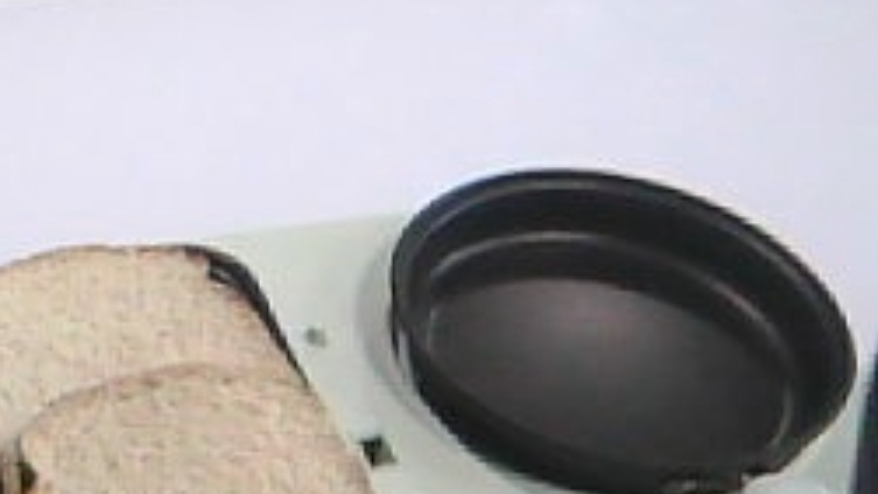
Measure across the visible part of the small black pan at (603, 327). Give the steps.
Real span ≈ 16.3 cm
Edges: (397, 336), (848, 336)
Span in pixels = 848 − 397 = 451 px
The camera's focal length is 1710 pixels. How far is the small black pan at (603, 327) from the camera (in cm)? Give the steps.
Depth = focal length × real span / span in pixels = 1710 × 16.3 / 451 = 61.8 cm
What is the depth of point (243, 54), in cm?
87.8
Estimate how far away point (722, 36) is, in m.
0.958
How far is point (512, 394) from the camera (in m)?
0.589
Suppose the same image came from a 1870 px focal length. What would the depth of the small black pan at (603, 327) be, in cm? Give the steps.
Depth = focal length × real span / span in pixels = 1870 × 16.3 / 451 = 67.6 cm
